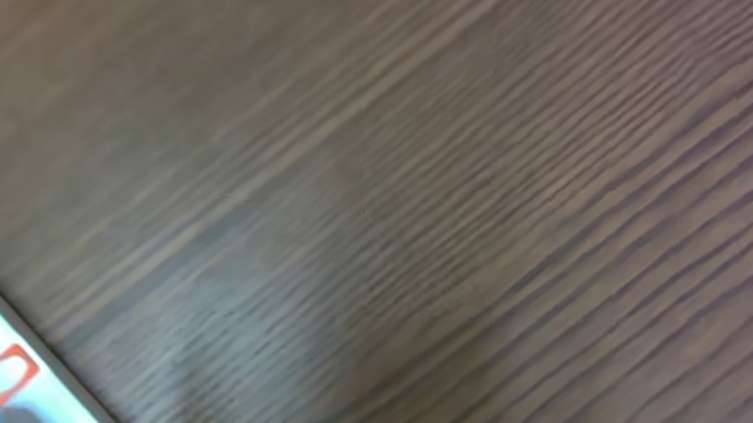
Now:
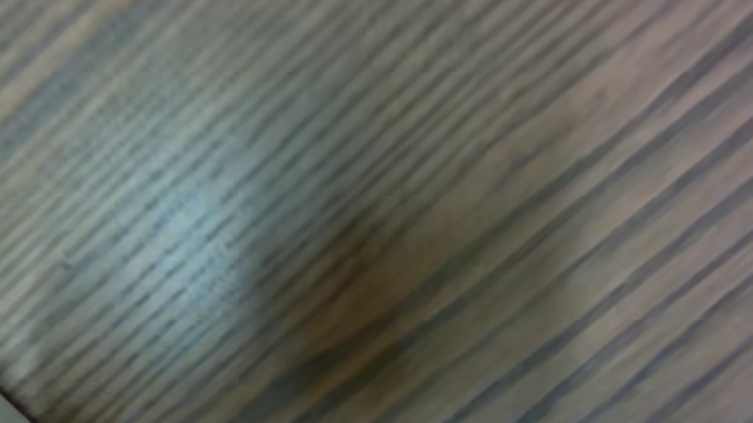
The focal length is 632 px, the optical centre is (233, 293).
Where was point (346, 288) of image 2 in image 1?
[333, 385]
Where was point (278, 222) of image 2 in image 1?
[296, 345]
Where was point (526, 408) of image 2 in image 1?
out of view
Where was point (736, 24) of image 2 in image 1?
[545, 256]
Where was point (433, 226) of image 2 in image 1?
[383, 353]
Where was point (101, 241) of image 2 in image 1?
[195, 350]
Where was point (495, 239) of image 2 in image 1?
[417, 363]
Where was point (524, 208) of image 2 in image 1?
[433, 347]
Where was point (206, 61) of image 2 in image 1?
[261, 254]
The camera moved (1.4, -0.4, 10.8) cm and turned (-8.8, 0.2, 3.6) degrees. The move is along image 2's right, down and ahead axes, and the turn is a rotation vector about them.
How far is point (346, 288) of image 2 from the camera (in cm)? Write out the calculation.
Same point in image 1: (333, 385)
Lens distortion: small
With the camera's turn undone = (333, 385) rotated by (8.8, -0.2, -3.6) degrees = (332, 281)
Disparity in x = 332 - 346 = -14 px
Pixels from centre = 332 - 233 = 99 px
Depth = (focal length * move right - pixels from centre * move ahead) / disparity = (632 * 1.4 - 99 * 10.8) / (-14) = (884.8 - 1069.2) / (-14) = -184.4 / (-14) = 13.2 cm
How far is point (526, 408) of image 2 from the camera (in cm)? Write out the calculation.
Same point in image 1: out of view, so can't triangulate
Depth by eye ~ 13.5 cm
